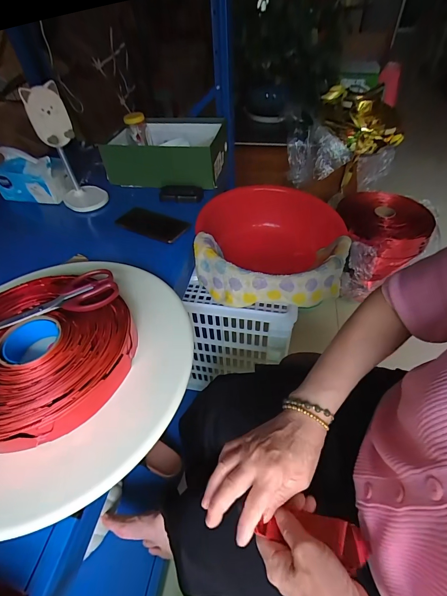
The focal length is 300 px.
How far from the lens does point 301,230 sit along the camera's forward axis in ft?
2.580

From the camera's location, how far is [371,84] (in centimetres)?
155.2

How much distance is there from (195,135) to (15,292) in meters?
0.683

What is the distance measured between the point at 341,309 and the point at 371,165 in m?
0.649

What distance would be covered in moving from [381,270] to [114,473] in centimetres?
117.0

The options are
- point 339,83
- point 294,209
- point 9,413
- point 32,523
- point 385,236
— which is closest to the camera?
point 32,523

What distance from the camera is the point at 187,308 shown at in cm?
68.0

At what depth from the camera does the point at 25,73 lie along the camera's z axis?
3.198 ft

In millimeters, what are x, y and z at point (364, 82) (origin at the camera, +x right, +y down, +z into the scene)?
(713, -1093, 1531)

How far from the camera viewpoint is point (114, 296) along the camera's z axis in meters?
0.444

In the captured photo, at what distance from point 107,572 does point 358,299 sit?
1.194 m

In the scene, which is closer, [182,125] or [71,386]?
[71,386]

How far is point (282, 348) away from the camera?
0.731 metres

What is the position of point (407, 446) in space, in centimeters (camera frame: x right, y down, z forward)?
(14.9, 12.0, 24.5)

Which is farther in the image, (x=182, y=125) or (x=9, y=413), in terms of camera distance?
(x=182, y=125)

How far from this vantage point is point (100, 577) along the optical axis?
69.4cm

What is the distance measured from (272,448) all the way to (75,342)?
0.283m

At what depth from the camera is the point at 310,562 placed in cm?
25.5

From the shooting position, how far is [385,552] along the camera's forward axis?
275 millimetres

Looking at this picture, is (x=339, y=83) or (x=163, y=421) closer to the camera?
(x=163, y=421)

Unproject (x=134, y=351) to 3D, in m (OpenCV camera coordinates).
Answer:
(-0.124, 0.074, 0.420)

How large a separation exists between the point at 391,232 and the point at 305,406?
100.1 cm

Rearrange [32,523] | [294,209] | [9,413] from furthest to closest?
[294,209], [9,413], [32,523]
